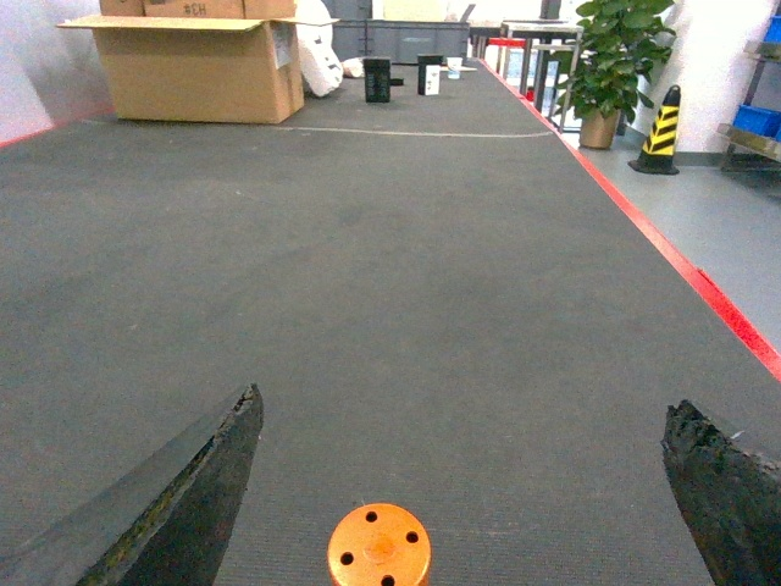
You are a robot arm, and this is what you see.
- Up/down to aim the gripper at the orange cap at (x=380, y=545) (camera frame): Down
- the orange cap at (x=380, y=545) axial distance ahead of gripper: 58mm
- the orange cap at (x=380, y=545) L/R of the gripper: Left
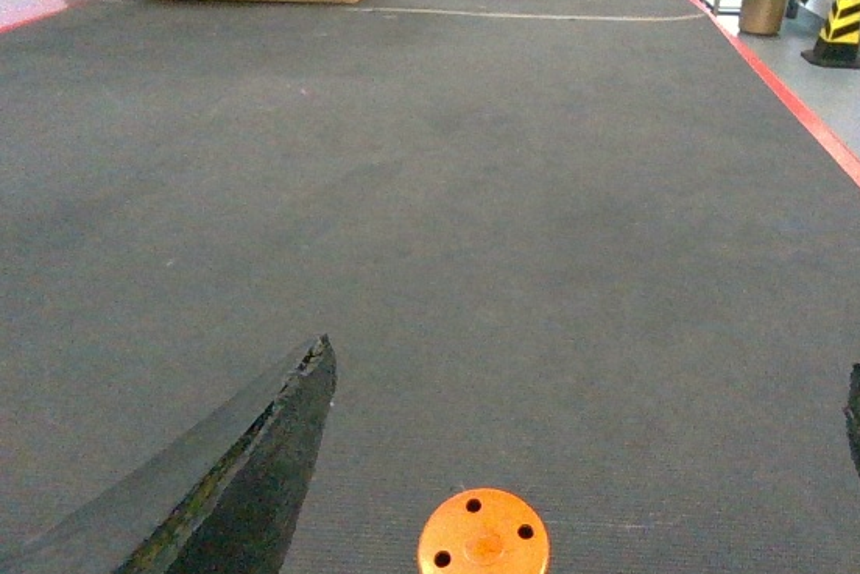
- Up/down to aim the gripper at the orange caps at (x=483, y=543) (camera frame): Down
- the orange caps at (x=483, y=543) axial distance ahead of gripper: 58mm
- the orange caps at (x=483, y=543) L/R of the gripper: Left
